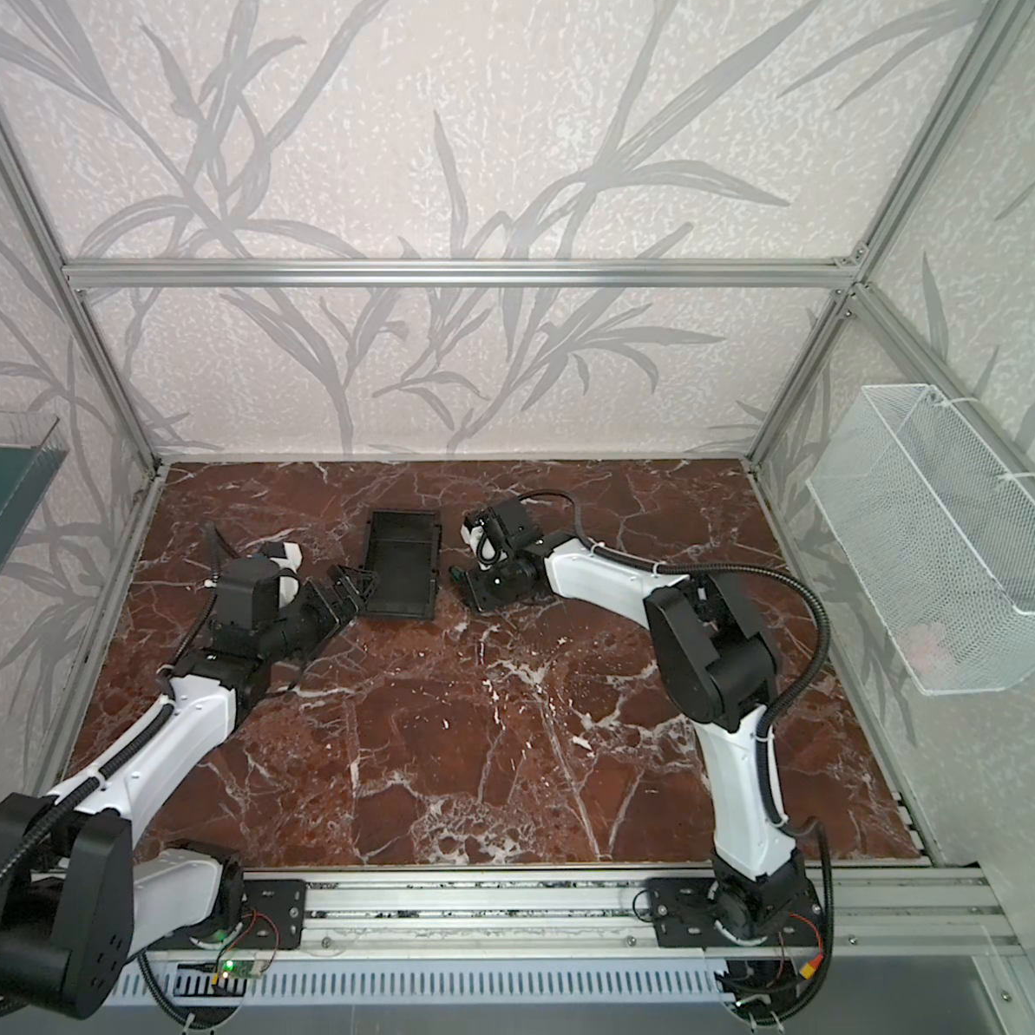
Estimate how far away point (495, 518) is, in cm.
85.5
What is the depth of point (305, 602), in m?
0.775
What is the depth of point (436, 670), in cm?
95.9
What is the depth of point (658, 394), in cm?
117.6
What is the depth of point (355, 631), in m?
1.002
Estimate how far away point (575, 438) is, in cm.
125.4
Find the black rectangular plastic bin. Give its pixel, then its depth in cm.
(373, 589), 80.4 cm
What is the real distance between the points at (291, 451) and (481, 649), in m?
0.567
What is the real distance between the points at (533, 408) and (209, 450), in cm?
64.1
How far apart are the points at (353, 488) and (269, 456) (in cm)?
20.9
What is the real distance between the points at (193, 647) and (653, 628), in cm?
46.4
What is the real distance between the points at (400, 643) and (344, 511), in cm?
28.7
